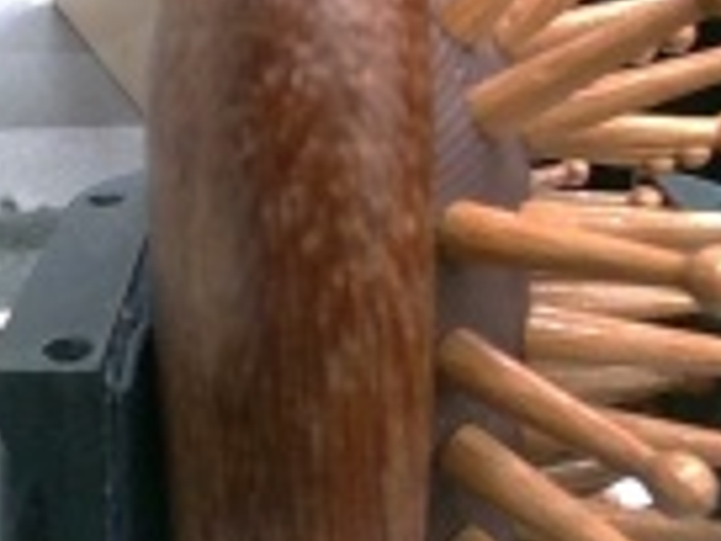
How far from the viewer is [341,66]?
0.068 m

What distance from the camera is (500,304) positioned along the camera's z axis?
0.300ft

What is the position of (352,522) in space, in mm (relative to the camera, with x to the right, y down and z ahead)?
(-1, 15, 71)

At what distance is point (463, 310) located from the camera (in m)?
0.090

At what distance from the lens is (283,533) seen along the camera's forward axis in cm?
7.1

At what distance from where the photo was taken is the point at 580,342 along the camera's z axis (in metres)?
0.094

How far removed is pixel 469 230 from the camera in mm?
86

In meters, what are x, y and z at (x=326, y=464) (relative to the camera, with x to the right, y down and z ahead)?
(-0.002, 0.011, 0.070)

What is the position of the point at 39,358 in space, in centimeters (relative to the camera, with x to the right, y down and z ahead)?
(-2.3, 0.6, 8.0)

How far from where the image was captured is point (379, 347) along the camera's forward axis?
0.228 feet

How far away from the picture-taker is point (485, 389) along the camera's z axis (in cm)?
8.6

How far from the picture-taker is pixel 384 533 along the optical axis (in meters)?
0.072
